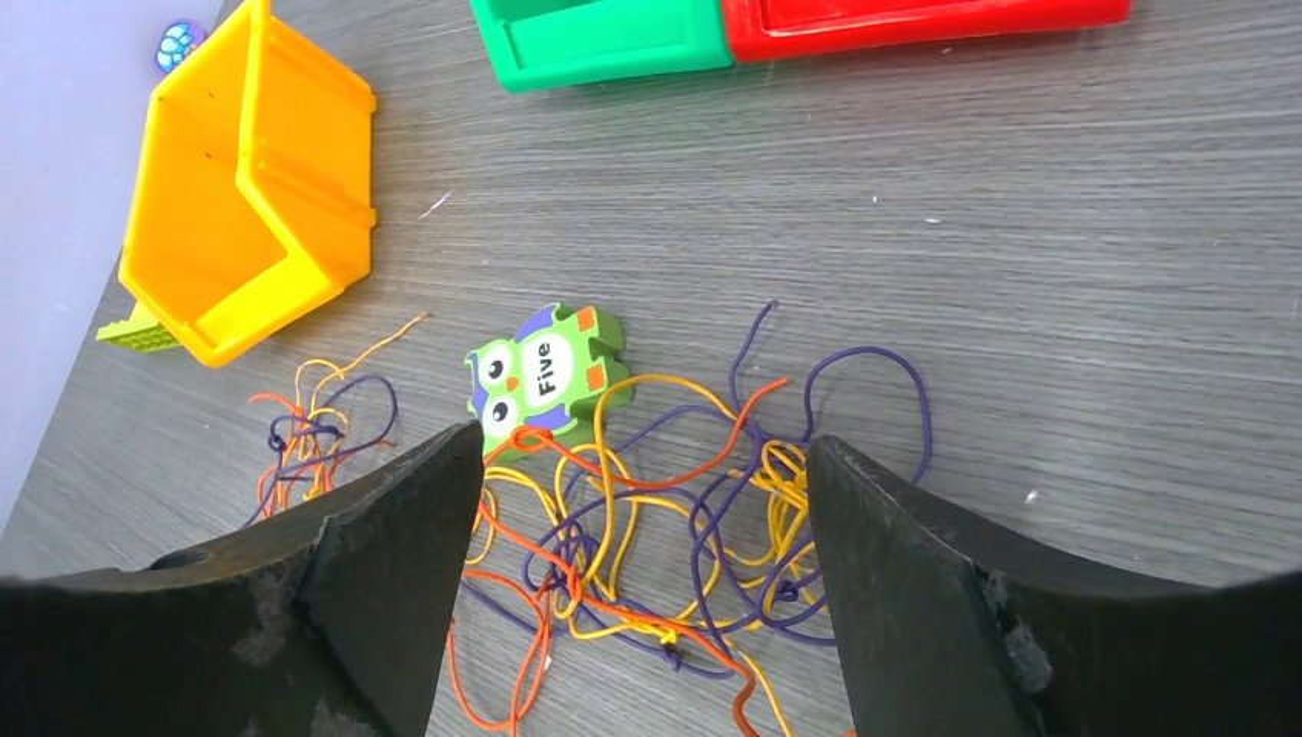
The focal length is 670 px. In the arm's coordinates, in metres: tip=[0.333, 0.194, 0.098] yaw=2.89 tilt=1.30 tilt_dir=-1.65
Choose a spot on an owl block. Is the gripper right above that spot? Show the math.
Owl block: at (544, 372)
Spot straight below the gripper: (745, 488)
Error right in the picture ≈ -0.084 m
Error up in the picture ≈ 0.055 m
Picture right, in the arm's axes = (cos(yaw), sin(yaw)) = (cos(2.89), sin(2.89)) = (-0.969, 0.249)
Picture up, in the arm's axes = (-sin(yaw), cos(yaw)) = (-0.249, -0.969)
Move = error right × picture right + error up × picture up = -0.084 × (-0.969, 0.249) + 0.055 × (-0.249, -0.969) = (0.068, -0.074) m
New position = tip + move = (0.333, 0.194) + (0.068, -0.074) = (0.401, 0.120) m
Distance to move = √(0.068² + (-0.074)²) = 0.100 m
Lined up (within 0.02 m)? 0.100 ≥ 0.02, so no
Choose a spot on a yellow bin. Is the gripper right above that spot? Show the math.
Yellow bin: at (246, 249)
Spot straight below the gripper: (745, 488)
Error right in the picture ≈ -0.336 m
Error up in the picture ≈ 0.185 m
Picture right, in the arm's axes = (cos(yaw), sin(yaw)) = (cos(2.89), sin(2.89)) = (-0.969, 0.249)
Picture up, in the arm's axes = (-sin(yaw), cos(yaw)) = (-0.249, -0.969)
Move = error right × picture right + error up × picture up = -0.336 × (-0.969, 0.249) + 0.185 × (-0.249, -0.969) = (0.280, -0.263) m
New position = tip + move = (0.333, 0.194) + (0.280, -0.263) = (0.613, -0.069) m
Distance to move = √(0.280² + (-0.263)²) = 0.384 m
Lined up (within 0.02 m)? 0.384 ≥ 0.02, so no
